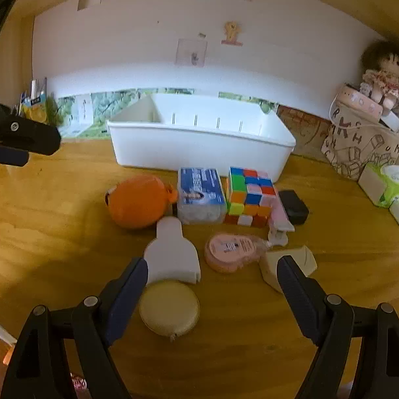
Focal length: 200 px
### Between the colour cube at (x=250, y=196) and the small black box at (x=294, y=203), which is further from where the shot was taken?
The small black box.

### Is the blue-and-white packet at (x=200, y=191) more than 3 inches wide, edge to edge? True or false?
False.

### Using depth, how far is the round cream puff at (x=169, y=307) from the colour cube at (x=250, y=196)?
5.8 inches.

